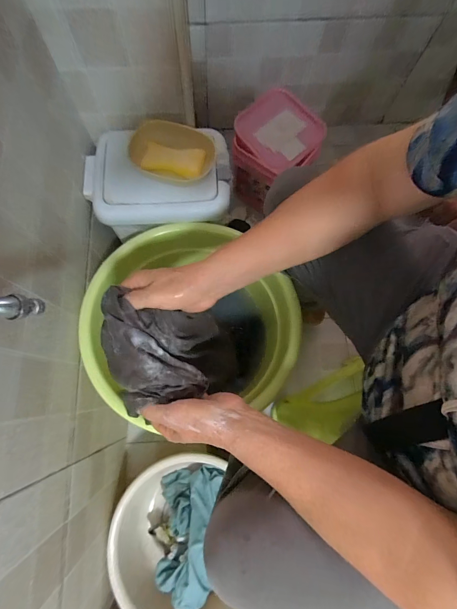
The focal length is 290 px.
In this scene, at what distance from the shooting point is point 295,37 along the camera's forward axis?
2.487ft

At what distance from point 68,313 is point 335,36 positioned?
919mm

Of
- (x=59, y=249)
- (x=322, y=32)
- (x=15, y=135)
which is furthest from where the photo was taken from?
(x=322, y=32)

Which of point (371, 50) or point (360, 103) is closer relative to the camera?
point (371, 50)

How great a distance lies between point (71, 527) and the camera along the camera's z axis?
1.342ft

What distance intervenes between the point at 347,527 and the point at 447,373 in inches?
5.84

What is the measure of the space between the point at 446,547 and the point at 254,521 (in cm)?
14.2

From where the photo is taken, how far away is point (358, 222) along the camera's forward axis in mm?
323

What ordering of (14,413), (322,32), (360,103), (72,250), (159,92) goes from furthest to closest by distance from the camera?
(360,103) → (322,32) → (159,92) → (72,250) → (14,413)

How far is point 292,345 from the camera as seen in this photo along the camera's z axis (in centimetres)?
46.8

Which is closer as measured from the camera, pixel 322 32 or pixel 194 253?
pixel 194 253

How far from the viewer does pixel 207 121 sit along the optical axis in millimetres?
984

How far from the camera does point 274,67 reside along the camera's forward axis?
837 mm

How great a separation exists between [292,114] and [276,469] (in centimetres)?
81.3

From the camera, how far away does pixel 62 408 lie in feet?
1.32

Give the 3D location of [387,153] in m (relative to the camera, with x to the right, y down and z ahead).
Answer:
(0.154, -0.147, 0.295)

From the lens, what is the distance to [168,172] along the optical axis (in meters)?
0.51

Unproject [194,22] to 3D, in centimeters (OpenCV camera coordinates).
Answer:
(-8.6, -66.9, 70.6)

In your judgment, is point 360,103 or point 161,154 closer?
point 161,154

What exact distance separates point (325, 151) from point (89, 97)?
2.510 feet

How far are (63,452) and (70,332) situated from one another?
0.18m

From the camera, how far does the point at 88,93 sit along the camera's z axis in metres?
0.50

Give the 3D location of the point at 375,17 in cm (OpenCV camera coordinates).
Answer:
(34.6, -68.1, 73.1)
